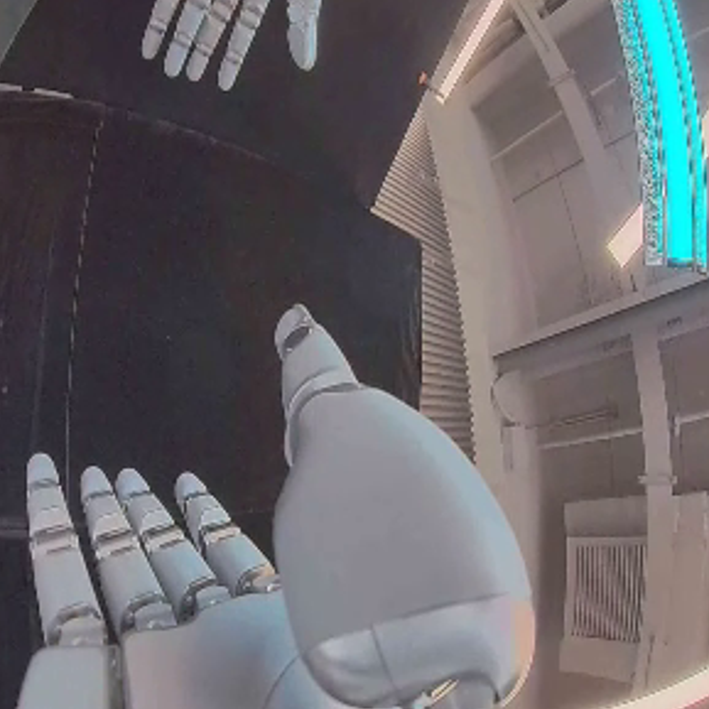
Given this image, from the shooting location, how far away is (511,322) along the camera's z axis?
2.146 m

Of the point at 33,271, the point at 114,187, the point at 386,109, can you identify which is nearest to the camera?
the point at 33,271

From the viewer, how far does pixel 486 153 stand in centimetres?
257.0

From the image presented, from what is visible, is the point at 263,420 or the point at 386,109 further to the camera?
the point at 386,109

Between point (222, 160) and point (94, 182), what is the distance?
1.231 feet

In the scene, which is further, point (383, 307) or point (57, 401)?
point (383, 307)

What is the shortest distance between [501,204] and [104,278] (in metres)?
2.688

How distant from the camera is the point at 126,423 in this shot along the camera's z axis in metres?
0.643

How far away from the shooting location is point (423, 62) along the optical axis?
1006 millimetres

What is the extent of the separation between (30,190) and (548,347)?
225.1 cm

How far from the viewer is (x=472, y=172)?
2.257 metres

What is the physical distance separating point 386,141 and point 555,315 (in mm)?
1752

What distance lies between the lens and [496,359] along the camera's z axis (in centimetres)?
194.3

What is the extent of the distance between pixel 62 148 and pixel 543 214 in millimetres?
2968

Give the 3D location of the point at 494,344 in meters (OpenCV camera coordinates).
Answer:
(0.845, -0.057, 1.939)

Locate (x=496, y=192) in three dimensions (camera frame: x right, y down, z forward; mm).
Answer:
(1164, -1041, 2489)

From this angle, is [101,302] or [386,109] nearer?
[101,302]

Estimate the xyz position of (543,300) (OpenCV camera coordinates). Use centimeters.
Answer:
(142.1, -33.9, 231.1)

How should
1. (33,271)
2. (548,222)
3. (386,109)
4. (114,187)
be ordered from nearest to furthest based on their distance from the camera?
(33,271), (114,187), (386,109), (548,222)

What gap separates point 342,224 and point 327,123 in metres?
0.282

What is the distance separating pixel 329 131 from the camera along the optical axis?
40.60 inches

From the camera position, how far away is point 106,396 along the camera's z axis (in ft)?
2.037

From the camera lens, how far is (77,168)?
1.989 ft
